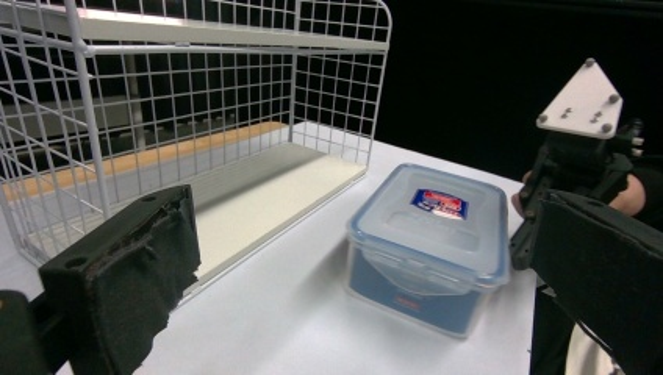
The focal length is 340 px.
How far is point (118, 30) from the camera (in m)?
0.153
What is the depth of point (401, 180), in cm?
37.0
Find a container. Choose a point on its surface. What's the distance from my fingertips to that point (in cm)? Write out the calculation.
Where the fingertips would meet: at (362, 207), depth ≈ 11.2 cm
Container: at (426, 241), depth ≈ 27.0 cm
Forward = object depth − fingertip depth = 27.0 − 11.2 = 15.8 cm
Right of the fingertips ≈ 6.6 cm
Down from the fingertips ≈ 3.7 cm
Total distance = √(forward² + right² + down²) = √(15.8² + 6.6² + 3.7²) = 17.5 cm
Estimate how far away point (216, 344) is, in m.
0.235
